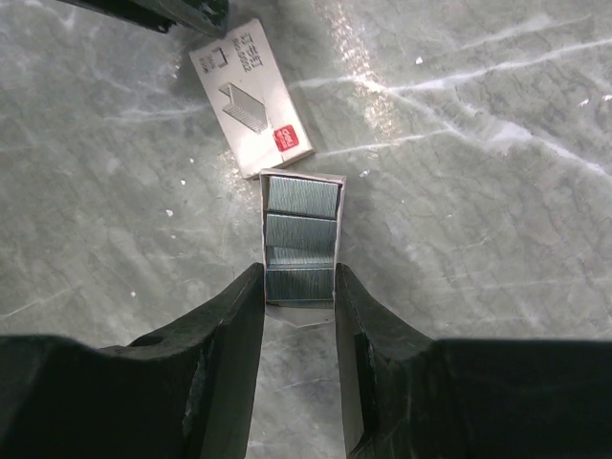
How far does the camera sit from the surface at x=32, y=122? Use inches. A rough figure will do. 7
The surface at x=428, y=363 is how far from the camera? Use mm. 36
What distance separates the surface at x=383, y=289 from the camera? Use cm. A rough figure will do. 17
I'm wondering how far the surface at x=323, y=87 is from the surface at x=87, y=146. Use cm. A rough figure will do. 11
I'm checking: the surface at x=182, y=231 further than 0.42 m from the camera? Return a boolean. false
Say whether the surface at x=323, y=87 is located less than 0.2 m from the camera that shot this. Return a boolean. true
